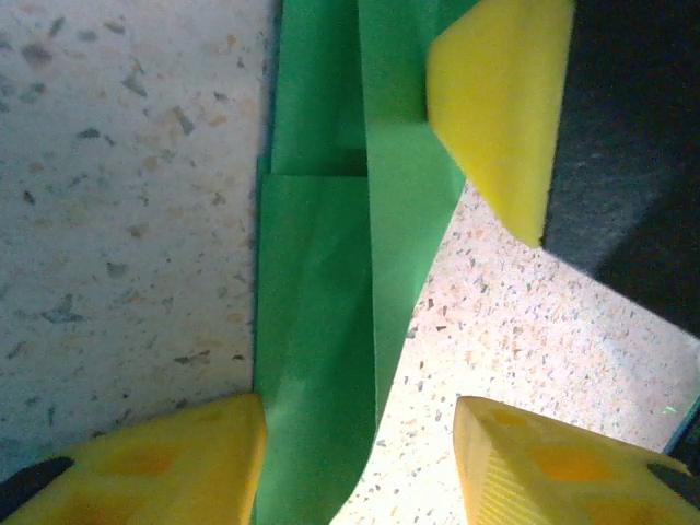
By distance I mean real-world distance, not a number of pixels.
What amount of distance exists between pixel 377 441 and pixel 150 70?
0.10 m

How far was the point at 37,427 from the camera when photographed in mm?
69

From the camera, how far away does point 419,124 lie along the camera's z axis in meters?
0.09

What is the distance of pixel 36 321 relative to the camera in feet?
0.21

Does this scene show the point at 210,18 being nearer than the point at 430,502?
Yes

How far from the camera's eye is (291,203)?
8.5 cm

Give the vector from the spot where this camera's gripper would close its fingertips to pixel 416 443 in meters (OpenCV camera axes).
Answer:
(0.019, 0.021, 0.037)

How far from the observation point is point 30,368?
0.07m

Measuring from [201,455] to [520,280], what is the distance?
0.385 feet

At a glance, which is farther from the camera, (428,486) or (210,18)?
(428,486)

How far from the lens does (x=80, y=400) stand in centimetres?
7.2

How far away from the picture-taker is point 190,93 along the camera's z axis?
0.237 feet

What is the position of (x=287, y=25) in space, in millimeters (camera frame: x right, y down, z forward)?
(-11, -43, 76)

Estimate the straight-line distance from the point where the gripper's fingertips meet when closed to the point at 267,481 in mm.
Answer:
26

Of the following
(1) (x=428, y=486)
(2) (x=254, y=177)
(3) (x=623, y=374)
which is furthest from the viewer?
(3) (x=623, y=374)

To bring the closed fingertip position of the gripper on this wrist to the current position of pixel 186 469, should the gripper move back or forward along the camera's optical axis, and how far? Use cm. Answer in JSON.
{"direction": "back", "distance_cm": 3.2}

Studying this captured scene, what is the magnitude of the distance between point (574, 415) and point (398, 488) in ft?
0.38

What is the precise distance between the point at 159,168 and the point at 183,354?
0.114 ft

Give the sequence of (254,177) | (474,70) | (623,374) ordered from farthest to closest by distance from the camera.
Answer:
(623,374) > (254,177) > (474,70)

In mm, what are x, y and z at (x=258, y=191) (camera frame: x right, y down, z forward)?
(-18, -14, 83)

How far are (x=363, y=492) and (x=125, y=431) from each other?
0.07 meters

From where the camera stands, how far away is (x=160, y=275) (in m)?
0.07

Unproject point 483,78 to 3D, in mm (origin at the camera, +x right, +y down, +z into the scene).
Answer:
(19, -26, 59)

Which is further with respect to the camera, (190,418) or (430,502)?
(430,502)

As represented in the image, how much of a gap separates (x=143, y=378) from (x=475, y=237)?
0.309 feet

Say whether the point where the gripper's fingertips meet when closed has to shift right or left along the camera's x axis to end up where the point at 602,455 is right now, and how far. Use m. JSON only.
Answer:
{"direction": "right", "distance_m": 0.038}

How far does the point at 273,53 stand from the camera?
0.08m
